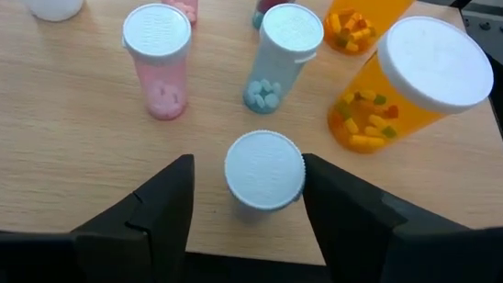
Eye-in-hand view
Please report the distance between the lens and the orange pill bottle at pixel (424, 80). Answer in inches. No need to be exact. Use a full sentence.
Measured from the camera, the orange pill bottle at pixel (424, 80) is 5in away.
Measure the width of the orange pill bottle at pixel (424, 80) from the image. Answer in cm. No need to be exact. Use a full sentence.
To grasp the orange pill bottle at pixel (424, 80), the gripper must open about 4cm.
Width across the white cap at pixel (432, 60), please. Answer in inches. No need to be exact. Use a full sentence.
From the image, the width of the white cap at pixel (432, 60) is estimated at 2in.
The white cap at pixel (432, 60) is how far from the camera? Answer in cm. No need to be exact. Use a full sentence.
Seen from the camera, the white cap at pixel (432, 60) lies at a depth of 12cm.
